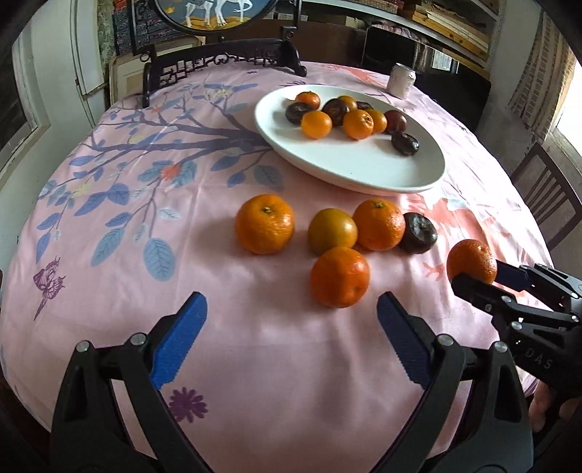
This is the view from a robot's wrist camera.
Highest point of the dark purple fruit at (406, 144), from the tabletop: 1.1 inches
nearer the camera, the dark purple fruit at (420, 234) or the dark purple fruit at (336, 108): the dark purple fruit at (420, 234)
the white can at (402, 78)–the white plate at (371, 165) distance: 15.0 inches
